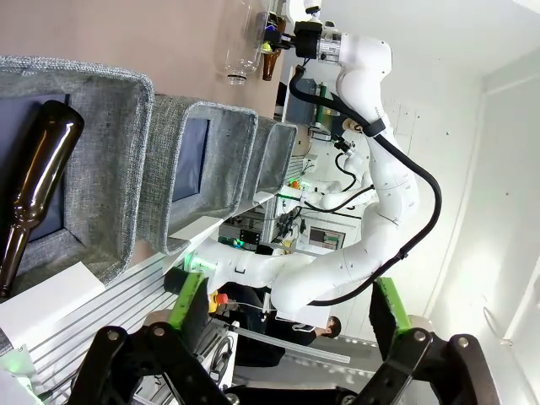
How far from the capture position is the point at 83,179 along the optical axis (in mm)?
307

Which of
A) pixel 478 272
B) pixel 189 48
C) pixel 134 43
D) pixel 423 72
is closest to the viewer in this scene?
pixel 134 43

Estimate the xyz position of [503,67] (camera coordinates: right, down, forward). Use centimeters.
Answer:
(266.7, -160.0, 249.3)

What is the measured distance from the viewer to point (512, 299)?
6.728 ft

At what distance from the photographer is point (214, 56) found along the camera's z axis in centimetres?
57.3

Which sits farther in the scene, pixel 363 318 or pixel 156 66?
pixel 363 318

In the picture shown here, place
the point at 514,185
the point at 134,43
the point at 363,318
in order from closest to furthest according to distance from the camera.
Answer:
the point at 134,43 → the point at 514,185 → the point at 363,318

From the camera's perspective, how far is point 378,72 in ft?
2.031

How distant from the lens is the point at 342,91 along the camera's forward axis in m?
0.613

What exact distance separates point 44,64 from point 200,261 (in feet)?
2.840

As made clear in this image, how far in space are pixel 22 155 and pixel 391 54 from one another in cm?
72.0

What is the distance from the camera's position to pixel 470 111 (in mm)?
3036

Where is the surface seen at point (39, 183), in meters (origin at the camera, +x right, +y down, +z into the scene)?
(-0.215, -0.022, 0.227)

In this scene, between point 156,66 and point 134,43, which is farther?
point 156,66

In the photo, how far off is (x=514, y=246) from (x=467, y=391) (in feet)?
10.134

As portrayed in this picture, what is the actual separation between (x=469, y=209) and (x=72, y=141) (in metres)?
3.850

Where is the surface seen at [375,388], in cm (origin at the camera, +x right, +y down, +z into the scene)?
(3.1, 5.3, 7.4)

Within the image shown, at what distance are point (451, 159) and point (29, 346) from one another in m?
3.944

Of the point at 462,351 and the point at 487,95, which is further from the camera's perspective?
the point at 487,95

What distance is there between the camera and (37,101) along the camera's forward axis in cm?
23.6

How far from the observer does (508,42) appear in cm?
205.6

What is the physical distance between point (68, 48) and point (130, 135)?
5.31 inches

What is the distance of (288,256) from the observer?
96.5 cm
